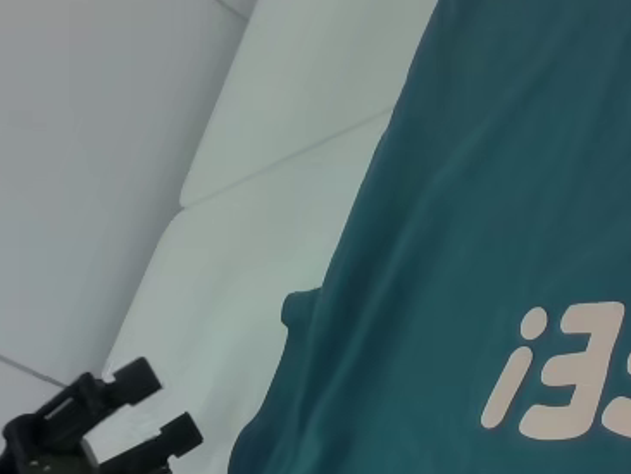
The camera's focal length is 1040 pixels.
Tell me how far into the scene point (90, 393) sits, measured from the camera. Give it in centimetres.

Approximately 50.1 cm.

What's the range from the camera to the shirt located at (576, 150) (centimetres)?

Approximately 45.0 cm.

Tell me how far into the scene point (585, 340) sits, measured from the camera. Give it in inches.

Approximately 15.2 in.

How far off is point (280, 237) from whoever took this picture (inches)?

Approximately 26.8 in.

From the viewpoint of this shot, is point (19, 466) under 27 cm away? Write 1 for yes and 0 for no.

0

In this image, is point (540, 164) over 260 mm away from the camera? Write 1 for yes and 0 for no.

1

